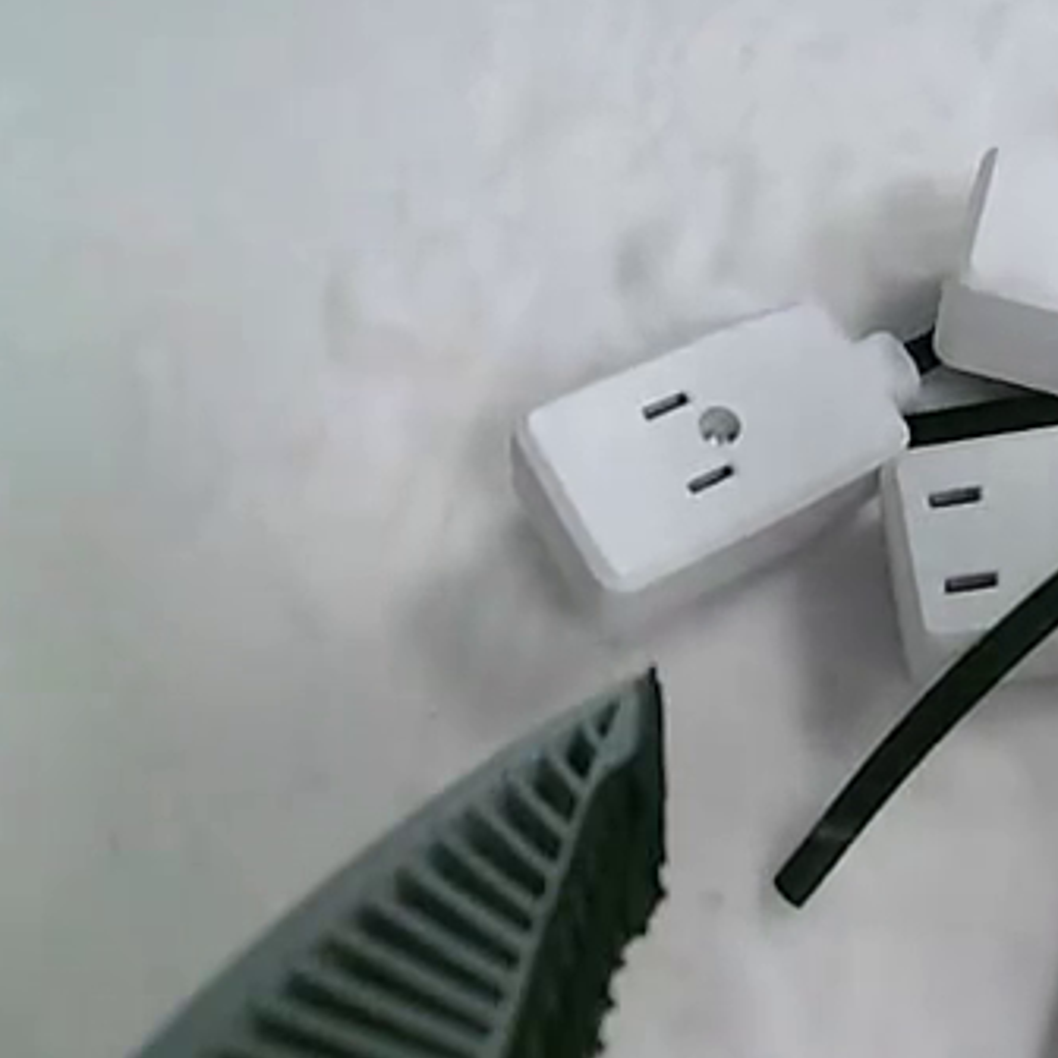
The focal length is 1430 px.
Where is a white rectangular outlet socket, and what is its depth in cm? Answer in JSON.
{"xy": [672, 473], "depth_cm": 16.4}
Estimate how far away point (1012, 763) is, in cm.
17.6
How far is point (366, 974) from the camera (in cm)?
9.0
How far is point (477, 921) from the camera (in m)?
0.10
